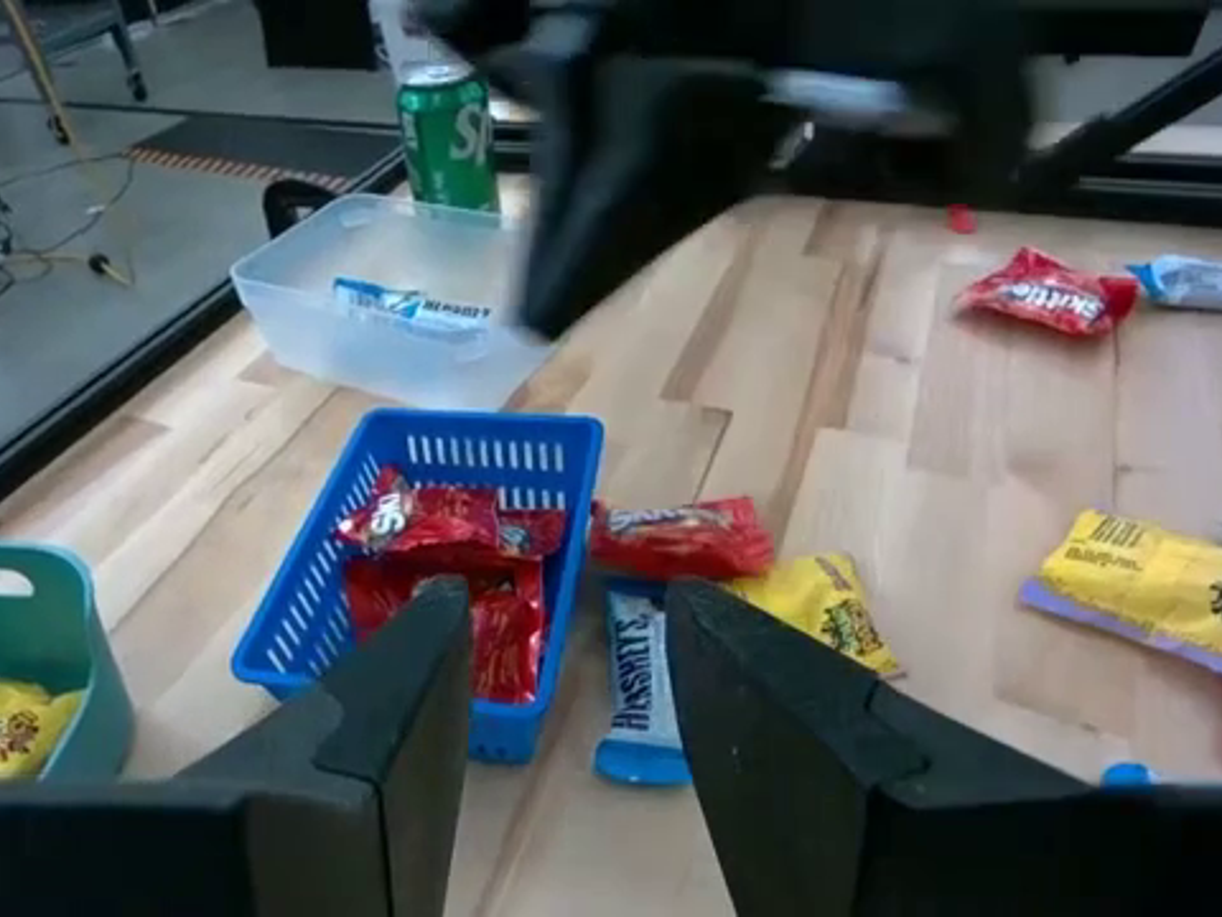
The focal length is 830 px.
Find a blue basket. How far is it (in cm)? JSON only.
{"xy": [520, 454], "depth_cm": 37.8}
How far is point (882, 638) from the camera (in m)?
0.329
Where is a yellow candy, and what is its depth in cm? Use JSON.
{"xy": [808, 594], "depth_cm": 32.6}
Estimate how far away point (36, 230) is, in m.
3.104
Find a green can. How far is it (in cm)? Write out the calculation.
Pixel: (446, 123)
Edge pixels: (406, 141), (492, 134)
Size in the image = sqrt((492 - 406)^2 + (141 - 134)^2) = 86 px
Actual size: about 6.1 cm
Distance = focal length * actual size / size in the image = 830 * 6.1 / 86 = 58.9 cm
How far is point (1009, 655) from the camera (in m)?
0.316
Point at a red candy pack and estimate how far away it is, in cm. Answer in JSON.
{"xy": [1075, 301], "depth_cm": 46.3}
